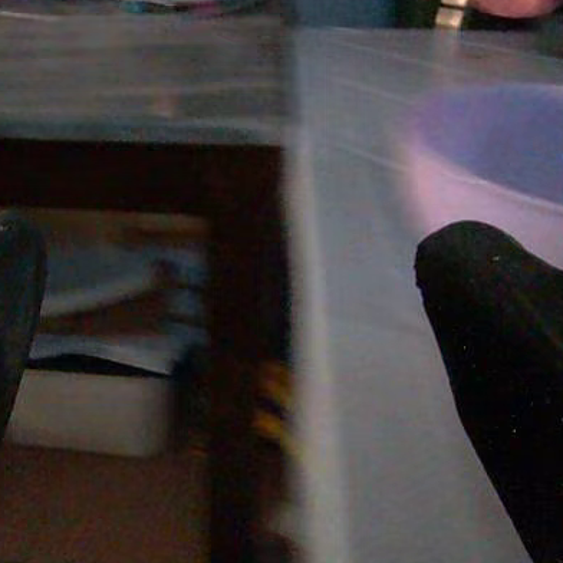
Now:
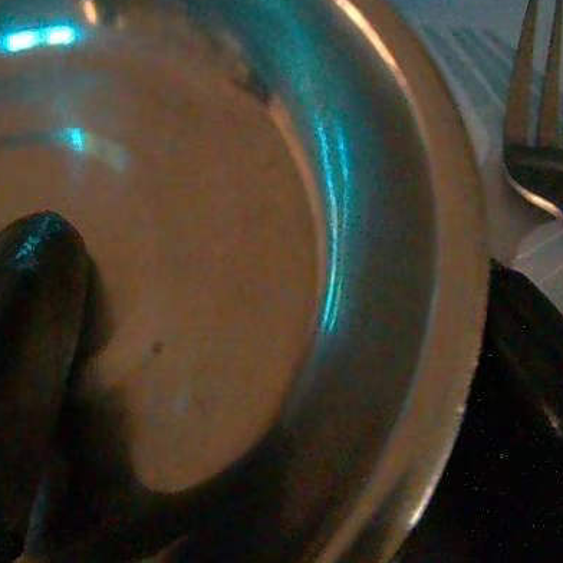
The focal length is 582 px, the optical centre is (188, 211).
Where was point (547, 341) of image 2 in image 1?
on the gripper
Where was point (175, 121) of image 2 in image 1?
out of view
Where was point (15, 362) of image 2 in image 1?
on the gripper
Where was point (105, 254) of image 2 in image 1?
out of view
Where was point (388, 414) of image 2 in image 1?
on the gripper
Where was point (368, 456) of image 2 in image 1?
on the gripper
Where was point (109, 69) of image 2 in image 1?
out of view
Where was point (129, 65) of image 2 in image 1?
out of view
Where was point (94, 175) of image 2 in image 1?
out of view
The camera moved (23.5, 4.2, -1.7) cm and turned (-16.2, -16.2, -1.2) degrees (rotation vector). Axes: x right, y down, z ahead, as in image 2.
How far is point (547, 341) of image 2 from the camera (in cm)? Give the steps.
Same point in image 1: it moves with the camera, so can't triangulate
Estimated depth ≈ 6.7 cm
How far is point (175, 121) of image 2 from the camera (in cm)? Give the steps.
Same point in image 1: out of view, so can't triangulate
Estimated depth ≈ 12.0 cm
